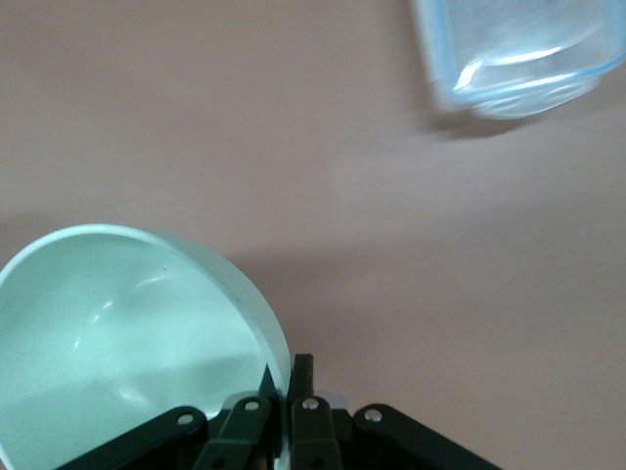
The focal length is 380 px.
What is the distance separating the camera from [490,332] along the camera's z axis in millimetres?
368

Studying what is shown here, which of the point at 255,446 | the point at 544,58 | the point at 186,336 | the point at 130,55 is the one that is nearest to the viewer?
the point at 255,446

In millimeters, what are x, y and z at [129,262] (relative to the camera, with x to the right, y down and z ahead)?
(-79, 11, 160)

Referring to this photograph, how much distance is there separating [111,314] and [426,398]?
0.324 meters

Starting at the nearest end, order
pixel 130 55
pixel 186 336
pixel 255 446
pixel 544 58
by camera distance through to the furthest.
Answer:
1. pixel 255 446
2. pixel 186 336
3. pixel 544 58
4. pixel 130 55

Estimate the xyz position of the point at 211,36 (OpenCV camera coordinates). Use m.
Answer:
(-0.108, -0.208, 0.392)

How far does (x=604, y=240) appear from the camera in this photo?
346 millimetres

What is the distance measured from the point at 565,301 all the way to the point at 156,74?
0.475 m

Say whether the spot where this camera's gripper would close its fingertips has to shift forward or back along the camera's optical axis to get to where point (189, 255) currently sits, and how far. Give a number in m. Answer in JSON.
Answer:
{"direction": "back", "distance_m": 0.036}

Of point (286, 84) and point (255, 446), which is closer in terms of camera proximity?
point (255, 446)

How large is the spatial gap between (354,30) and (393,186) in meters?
0.156

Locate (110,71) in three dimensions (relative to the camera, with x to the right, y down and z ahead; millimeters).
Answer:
(-227, -182, 415)

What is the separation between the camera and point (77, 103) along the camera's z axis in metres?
0.425

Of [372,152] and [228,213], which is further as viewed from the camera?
[228,213]

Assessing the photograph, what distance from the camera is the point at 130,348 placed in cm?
17.6

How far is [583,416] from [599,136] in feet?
0.864

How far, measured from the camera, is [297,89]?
0.382 metres

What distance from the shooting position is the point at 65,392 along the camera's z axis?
0.161 m

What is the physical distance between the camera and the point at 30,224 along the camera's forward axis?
1.470ft

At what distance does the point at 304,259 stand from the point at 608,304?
29.1 cm

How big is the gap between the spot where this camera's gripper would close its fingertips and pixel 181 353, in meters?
0.055

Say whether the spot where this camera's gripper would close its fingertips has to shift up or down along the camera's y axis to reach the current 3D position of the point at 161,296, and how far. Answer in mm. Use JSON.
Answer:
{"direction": "up", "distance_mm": 32}

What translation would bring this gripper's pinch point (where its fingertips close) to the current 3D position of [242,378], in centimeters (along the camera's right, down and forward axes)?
(-2.3, 0.6, 1.2)

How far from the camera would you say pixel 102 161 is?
16.76 inches

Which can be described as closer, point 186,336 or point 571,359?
point 186,336

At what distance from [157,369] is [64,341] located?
0.137 feet

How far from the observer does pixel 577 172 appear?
345 millimetres
